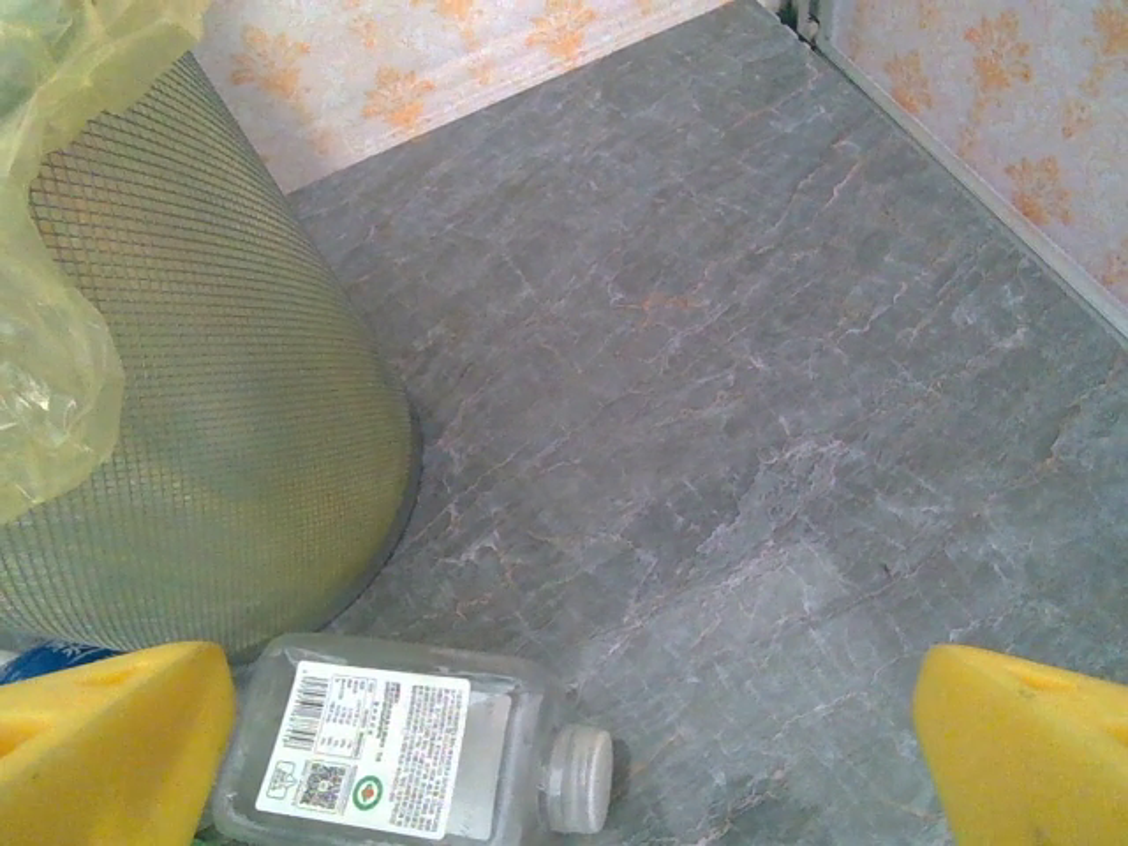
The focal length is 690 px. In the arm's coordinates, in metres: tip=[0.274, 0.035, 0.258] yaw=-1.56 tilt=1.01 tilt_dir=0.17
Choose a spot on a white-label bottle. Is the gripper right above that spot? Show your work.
White-label bottle: pixel (397, 742)
Where the gripper would land: (712, 777)
Gap right in the picture ≈ -0.125 m
Gap up in the picture ≈ 0.012 m
Picture right, in the arm's axes = (cos(yaw), sin(yaw)) = (cos(-1.56), sin(-1.56)) = (0.011, -1.000)
Picture up, in the arm's axes = (-sin(yaw), cos(yaw)) = (1.000, 0.011)
Move = gap right * picture right + gap up * picture up = -0.125 * (0.011, -1.000) + 0.012 * (1.000, 0.011) = (0.011, 0.125) m
New position = tip + move = (0.274, 0.035) + (0.011, 0.125) = (0.285, 0.160) m
Length of the move = sqrt(0.011^2 + 0.125^2) = 0.125 m
Lined up (within 0.02 m)? 0.125 >= 0.02, so no
